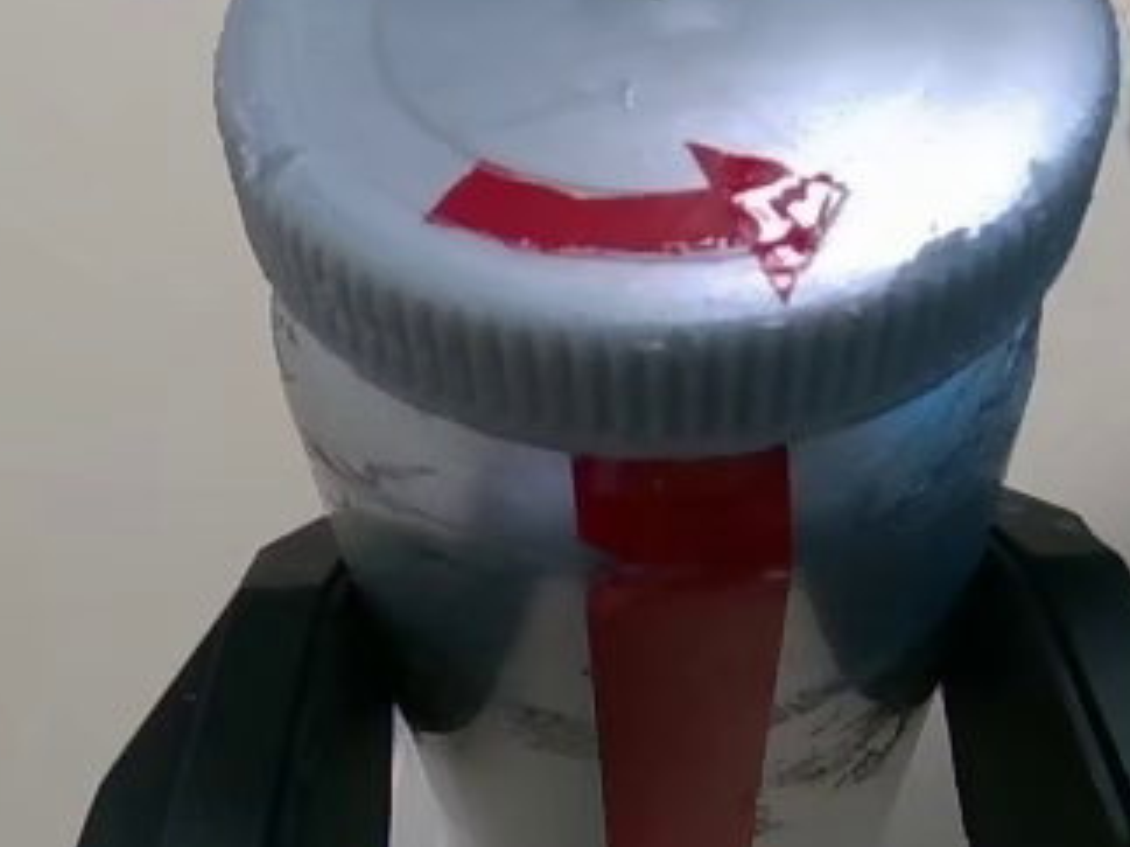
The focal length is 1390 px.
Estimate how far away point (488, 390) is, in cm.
7.3
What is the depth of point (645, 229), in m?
0.070
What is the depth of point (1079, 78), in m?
0.076
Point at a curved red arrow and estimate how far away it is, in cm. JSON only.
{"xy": [764, 208], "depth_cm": 7.1}
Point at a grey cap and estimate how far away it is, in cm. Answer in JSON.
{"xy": [666, 120], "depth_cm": 7.5}
